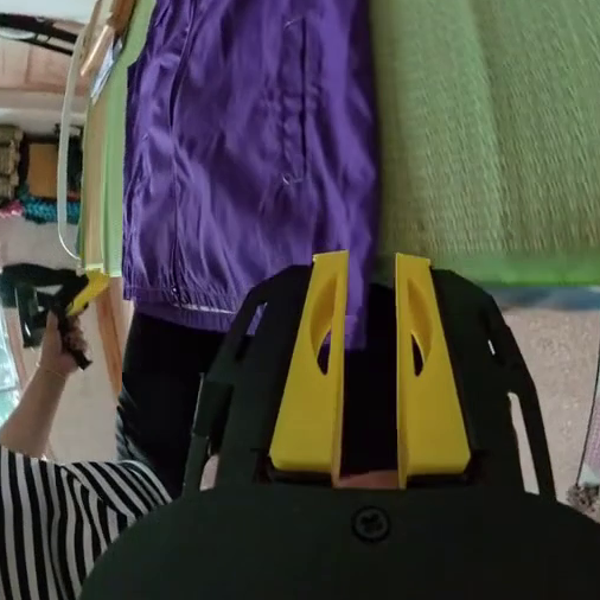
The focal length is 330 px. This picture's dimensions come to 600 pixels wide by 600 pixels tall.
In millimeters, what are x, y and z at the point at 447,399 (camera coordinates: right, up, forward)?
(32, -23, 68)

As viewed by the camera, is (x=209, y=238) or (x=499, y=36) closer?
(x=499, y=36)

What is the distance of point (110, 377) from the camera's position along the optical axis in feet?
9.966

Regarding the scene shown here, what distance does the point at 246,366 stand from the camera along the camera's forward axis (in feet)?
0.273

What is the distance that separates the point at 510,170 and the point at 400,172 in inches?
2.94

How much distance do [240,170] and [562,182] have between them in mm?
270

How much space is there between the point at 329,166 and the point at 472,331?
185mm

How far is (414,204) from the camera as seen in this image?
202 millimetres

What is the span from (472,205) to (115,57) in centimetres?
102.8

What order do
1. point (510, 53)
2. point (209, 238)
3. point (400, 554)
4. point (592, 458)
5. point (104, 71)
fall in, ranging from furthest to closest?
point (104, 71) → point (592, 458) → point (209, 238) → point (510, 53) → point (400, 554)

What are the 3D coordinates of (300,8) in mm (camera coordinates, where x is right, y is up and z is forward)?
(-14, 263, 234)

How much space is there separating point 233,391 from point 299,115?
0.790ft

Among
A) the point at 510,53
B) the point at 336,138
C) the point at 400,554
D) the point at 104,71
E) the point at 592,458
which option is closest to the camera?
the point at 400,554

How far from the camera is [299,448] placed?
0.066m

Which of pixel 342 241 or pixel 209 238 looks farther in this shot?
pixel 209 238

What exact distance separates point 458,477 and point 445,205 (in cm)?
17.1

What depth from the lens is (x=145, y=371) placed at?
491mm

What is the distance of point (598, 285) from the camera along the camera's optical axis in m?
0.133

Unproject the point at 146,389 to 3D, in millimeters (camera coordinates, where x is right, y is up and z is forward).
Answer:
(-237, -136, 482)

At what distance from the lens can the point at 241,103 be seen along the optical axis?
302mm

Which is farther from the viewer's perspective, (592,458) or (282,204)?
(592,458)

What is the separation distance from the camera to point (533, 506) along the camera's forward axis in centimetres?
4.2

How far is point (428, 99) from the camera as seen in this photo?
18.0cm
